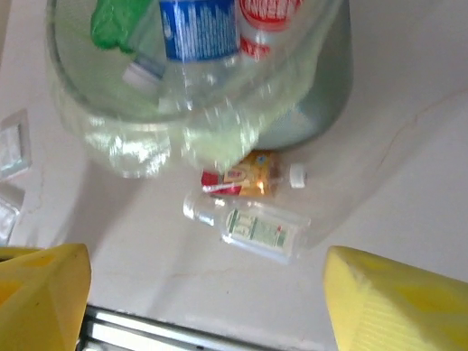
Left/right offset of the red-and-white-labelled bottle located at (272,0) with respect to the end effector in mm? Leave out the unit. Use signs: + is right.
43

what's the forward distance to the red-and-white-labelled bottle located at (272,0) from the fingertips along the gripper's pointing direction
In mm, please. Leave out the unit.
182

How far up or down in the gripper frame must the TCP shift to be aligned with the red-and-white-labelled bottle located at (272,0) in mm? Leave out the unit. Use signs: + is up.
47

